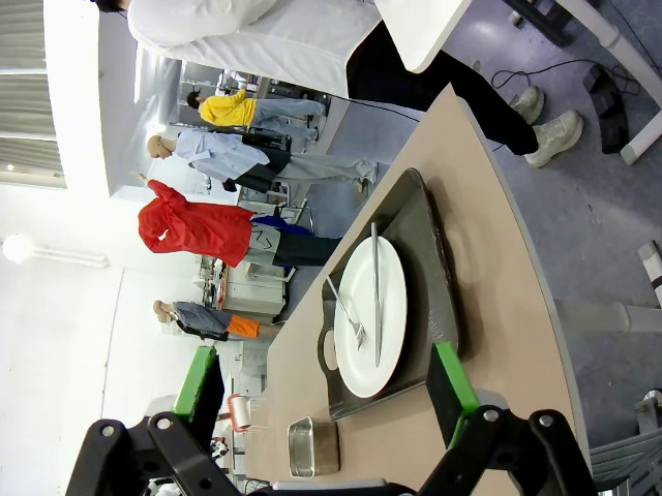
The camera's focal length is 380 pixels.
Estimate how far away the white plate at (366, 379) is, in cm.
61.1
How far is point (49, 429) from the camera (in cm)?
370.8
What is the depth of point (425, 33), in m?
0.584
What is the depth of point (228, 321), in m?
4.658
